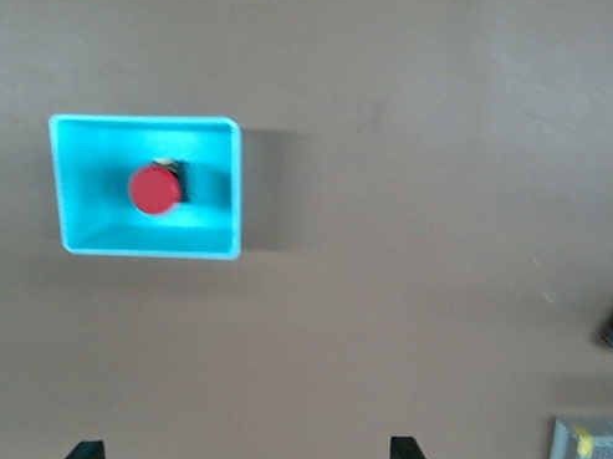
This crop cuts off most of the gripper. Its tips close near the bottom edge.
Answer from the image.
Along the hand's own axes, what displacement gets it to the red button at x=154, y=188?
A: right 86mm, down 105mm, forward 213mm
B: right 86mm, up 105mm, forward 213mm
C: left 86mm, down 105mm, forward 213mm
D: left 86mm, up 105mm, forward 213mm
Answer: D: left 86mm, up 105mm, forward 213mm
